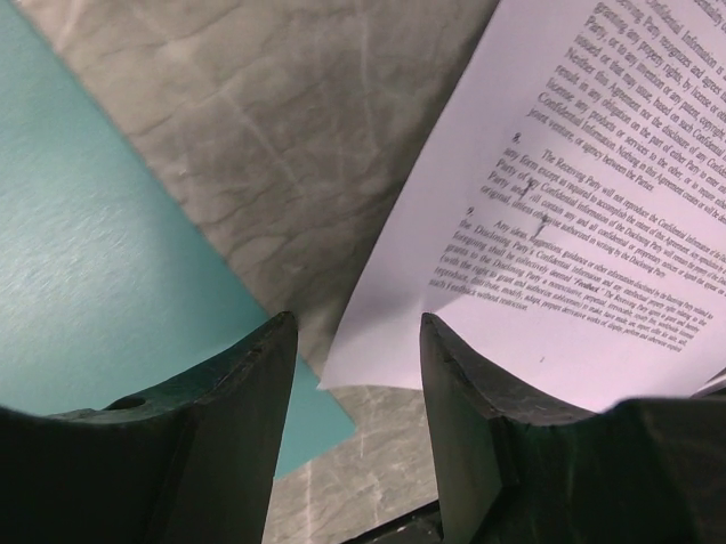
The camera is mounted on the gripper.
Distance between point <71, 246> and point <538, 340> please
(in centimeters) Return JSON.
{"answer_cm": 17.3}

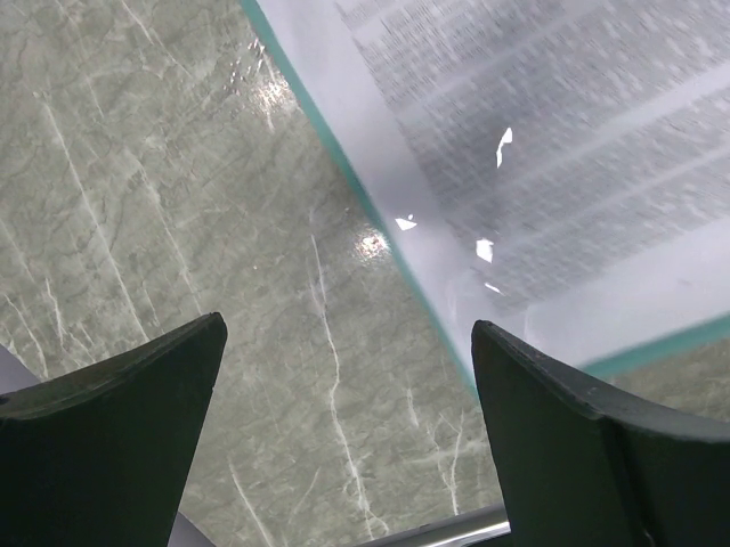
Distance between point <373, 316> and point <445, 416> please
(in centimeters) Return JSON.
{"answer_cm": 7.4}

